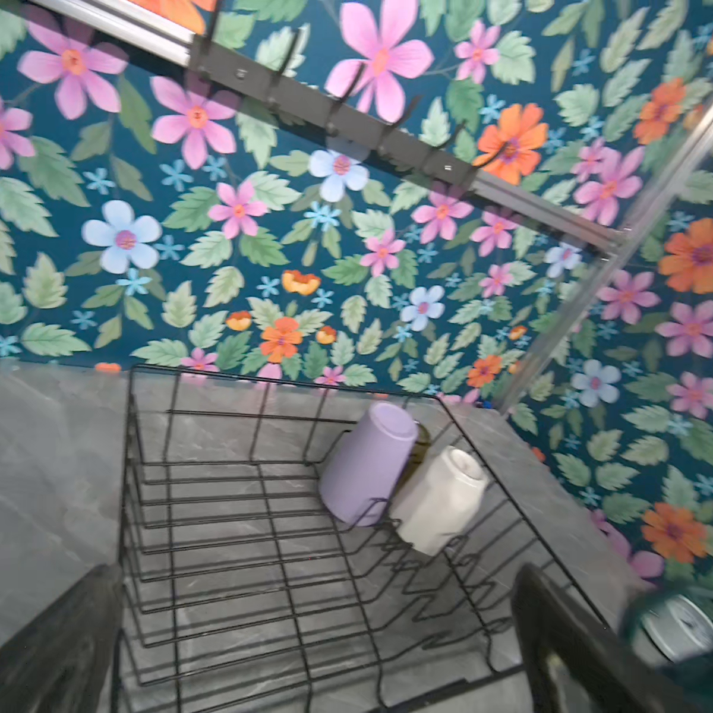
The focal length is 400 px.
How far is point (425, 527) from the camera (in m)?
0.47
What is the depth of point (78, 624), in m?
0.07
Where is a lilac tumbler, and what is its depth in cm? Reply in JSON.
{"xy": [374, 449], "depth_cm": 44.2}
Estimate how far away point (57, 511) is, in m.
0.40
